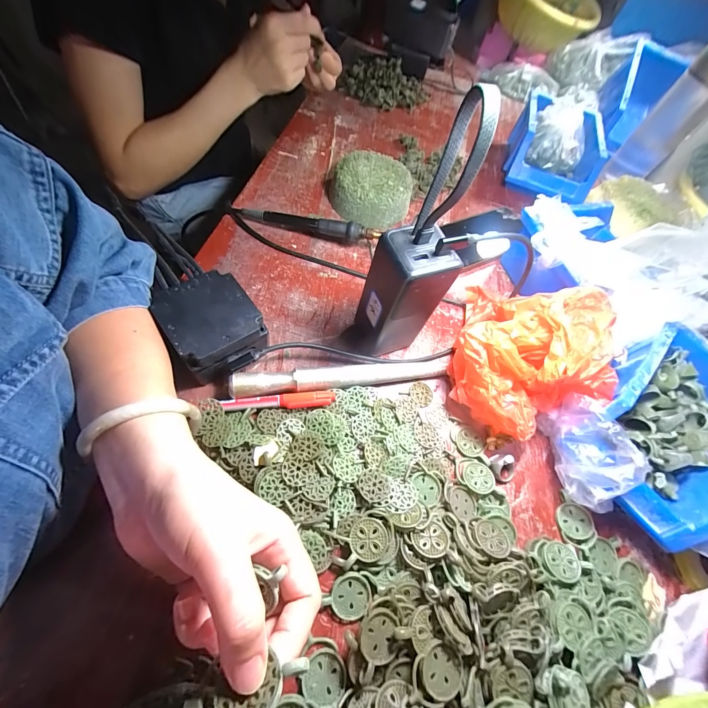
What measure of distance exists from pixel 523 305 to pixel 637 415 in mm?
157

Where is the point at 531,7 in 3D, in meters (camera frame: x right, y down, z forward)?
(0.396, -0.774, 0.725)

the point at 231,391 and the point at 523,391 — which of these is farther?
the point at 523,391

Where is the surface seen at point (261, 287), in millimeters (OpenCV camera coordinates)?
(-104, -75, 364)

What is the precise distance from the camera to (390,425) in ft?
1.002

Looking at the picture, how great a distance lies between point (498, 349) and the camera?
28.4 centimetres

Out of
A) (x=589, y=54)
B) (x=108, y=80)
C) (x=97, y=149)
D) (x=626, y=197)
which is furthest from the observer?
(x=589, y=54)

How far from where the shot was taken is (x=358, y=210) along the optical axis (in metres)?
0.424

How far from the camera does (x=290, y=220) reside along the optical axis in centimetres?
40.1

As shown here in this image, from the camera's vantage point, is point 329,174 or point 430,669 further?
point 329,174

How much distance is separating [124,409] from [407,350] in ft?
0.857

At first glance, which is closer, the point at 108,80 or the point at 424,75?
the point at 108,80

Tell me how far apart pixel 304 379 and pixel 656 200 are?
0.592 m

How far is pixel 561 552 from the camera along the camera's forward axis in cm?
27.5

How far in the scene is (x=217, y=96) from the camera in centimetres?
39.5

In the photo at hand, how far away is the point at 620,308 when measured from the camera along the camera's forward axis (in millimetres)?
348

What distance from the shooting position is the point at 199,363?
0.872ft

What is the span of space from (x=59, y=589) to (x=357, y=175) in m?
0.486

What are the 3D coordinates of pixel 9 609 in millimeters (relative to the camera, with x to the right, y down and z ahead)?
(-223, 165, 210)

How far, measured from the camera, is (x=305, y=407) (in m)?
0.294

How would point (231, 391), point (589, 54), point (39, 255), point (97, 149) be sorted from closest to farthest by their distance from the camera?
point (39, 255) < point (231, 391) < point (97, 149) < point (589, 54)

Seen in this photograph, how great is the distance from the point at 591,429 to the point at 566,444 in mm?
26

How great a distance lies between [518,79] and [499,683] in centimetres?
105.9
